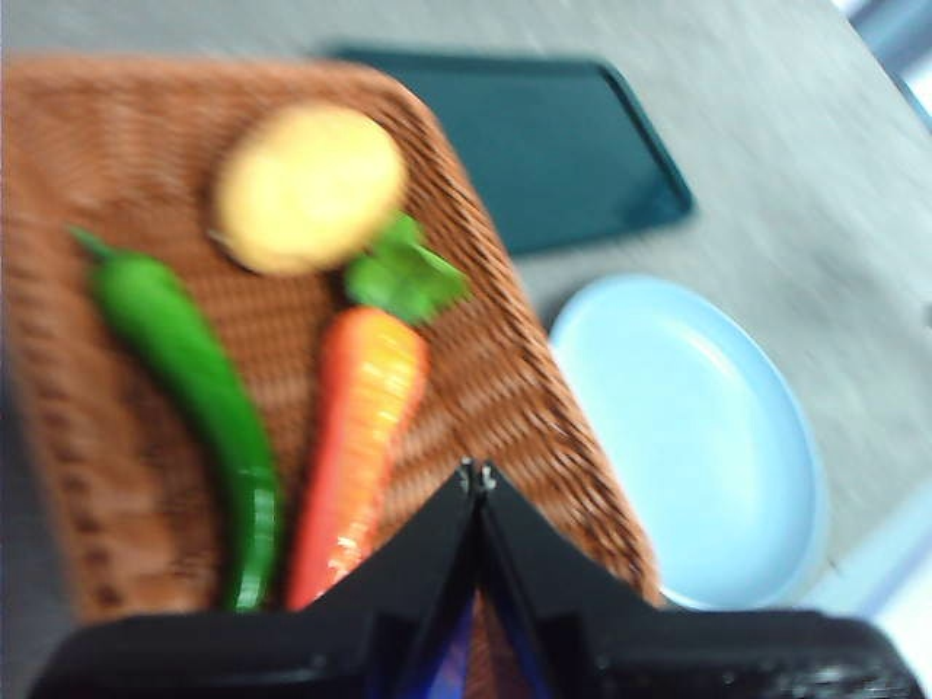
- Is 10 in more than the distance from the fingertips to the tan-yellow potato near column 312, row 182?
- Yes
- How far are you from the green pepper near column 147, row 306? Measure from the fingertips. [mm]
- 175 mm
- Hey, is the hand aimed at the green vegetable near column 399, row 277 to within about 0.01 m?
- No
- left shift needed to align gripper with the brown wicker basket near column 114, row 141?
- Yes
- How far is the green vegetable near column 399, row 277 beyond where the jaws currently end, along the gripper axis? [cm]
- 16.6 cm
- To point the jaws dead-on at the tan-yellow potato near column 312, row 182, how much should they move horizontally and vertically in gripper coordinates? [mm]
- 68 mm left; 41 mm up
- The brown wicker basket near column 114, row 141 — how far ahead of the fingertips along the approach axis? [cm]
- 17.9 cm
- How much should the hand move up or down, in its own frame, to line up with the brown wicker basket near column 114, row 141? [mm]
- 56 mm up
